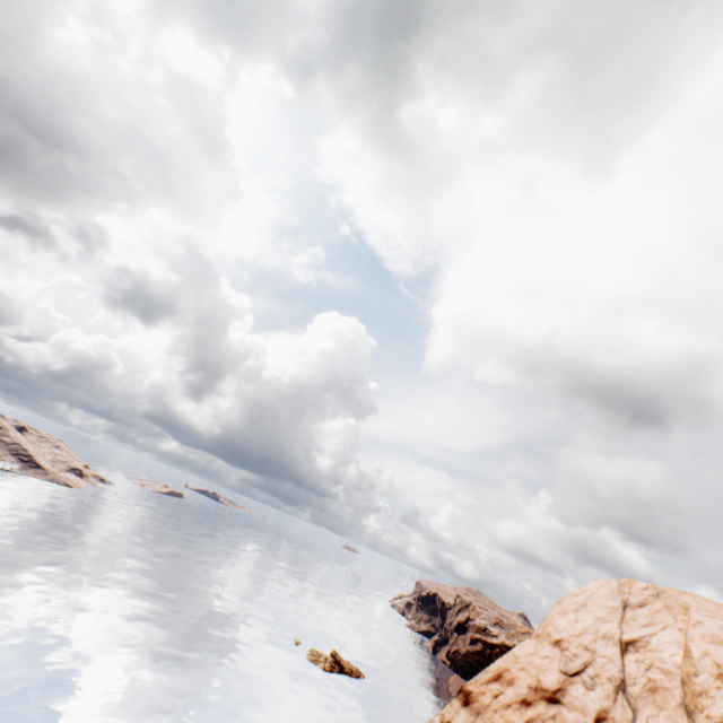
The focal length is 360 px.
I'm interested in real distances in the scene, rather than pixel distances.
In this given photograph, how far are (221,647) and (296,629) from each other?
23516 millimetres

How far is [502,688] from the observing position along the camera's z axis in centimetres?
3772

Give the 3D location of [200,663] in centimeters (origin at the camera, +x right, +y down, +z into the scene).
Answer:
(-2071, 3887, 4650)

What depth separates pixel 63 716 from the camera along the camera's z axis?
3045 centimetres

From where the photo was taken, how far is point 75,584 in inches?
2119

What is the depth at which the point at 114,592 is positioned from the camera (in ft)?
185

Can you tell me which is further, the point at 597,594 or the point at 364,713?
the point at 364,713

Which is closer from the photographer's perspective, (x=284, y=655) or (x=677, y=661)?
(x=677, y=661)

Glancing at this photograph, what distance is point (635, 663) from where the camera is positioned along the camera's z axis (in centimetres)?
3106

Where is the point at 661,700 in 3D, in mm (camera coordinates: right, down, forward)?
(22233, 25164, 26797)

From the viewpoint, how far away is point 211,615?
205 ft

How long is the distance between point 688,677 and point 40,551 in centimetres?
8456

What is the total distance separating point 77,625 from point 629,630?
6092 centimetres

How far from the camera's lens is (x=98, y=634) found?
144 ft

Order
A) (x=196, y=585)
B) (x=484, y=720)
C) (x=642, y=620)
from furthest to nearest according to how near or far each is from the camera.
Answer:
(x=196, y=585)
(x=484, y=720)
(x=642, y=620)

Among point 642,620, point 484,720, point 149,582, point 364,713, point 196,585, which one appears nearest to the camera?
point 642,620

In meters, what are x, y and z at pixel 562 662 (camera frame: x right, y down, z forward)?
(20.07, 30.14, 36.19)

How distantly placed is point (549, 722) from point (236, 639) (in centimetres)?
4556

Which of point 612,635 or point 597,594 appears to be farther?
point 597,594

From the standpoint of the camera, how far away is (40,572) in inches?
2100

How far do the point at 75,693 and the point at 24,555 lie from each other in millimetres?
35009

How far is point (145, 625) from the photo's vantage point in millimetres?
50312

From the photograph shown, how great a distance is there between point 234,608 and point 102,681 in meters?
36.9
